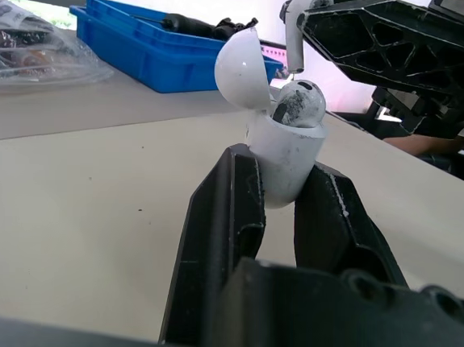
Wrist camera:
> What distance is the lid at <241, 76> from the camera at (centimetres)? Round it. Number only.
7
